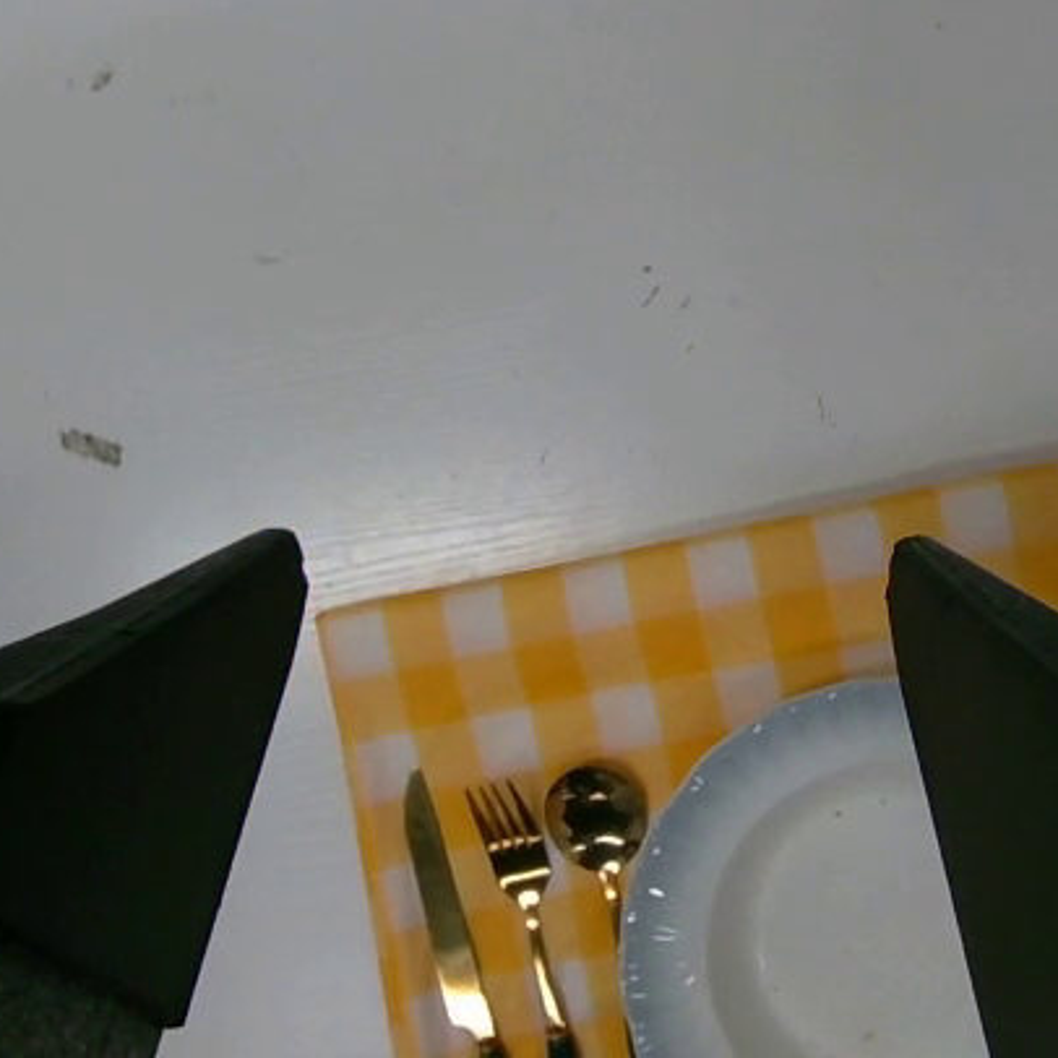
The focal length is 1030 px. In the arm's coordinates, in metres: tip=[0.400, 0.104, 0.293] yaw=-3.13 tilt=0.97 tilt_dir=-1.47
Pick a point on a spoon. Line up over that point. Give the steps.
Spoon: pixel (598, 803)
Where the gripper would land: (710, 534)
Error right in the image ≈ -0.045 m
Error up in the image ≈ -0.105 m
Image right, in the arm's axes = (cos(yaw), sin(yaw)) = (cos(-3.13), sin(-3.13)) = (-1.000, -0.012)
Image up, in the arm's axes = (-sin(yaw), cos(yaw)) = (0.012, -1.000)
Move = error right * image right + error up * image up = -0.045 * (-1.000, -0.012) + (-0.105) * (0.012, -1.000) = (0.044, 0.106) m
New position = tip + move = (0.400, 0.104) + (0.044, 0.106) = (0.444, 0.210) m
Distance to move = sqrt(0.044^2 + 0.106^2) = 0.115 m
Lined up before the move (within 0.02 m)? 0.115 >= 0.02, so no
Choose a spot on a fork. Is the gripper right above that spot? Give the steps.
Fork: pixel (506, 822)
Where the gripper would land: (710, 534)
Error right in the image ≈ -0.083 m
Error up in the image ≈ -0.116 m
Image right, in the arm's axes = (cos(yaw), sin(yaw)) = (cos(-3.13), sin(-3.13)) = (-1.000, -0.012)
Image up, in the arm's axes = (-sin(yaw), cos(yaw)) = (0.012, -1.000)
Move = error right * image right + error up * image up = -0.083 * (-1.000, -0.012) + (-0.116) * (0.012, -1.000) = (0.082, 0.117) m
New position = tip + move = (0.400, 0.104) + (0.082, 0.117) = (0.482, 0.221) m
Distance to move = sqrt(0.082^2 + 0.117^2) = 0.143 m
Lined up (within 0.02 m)? 0.143 >= 0.02, so no
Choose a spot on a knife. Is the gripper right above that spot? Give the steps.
Knife: pixel (446, 926)
Where the gripper would land: (710, 534)
Error right in the image ≈ -0.109 m
Error up in the image ≈ -0.159 m
Image right, in the arm's axes = (cos(yaw), sin(yaw)) = (cos(-3.13), sin(-3.13)) = (-1.000, -0.012)
Image up, in the arm's axes = (-sin(yaw), cos(yaw)) = (0.012, -1.000)
Move = error right * image right + error up * image up = -0.109 * (-1.000, -0.012) + (-0.159) * (0.012, -1.000) = (0.107, 0.160) m
New position = tip + move = (0.400, 0.104) + (0.107, 0.160) = (0.507, 0.264) m
Distance to move = sqrt(0.107^2 + 0.160^2) = 0.192 m
Lined up (within 0.02 m)? 0.192 >= 0.02, so no
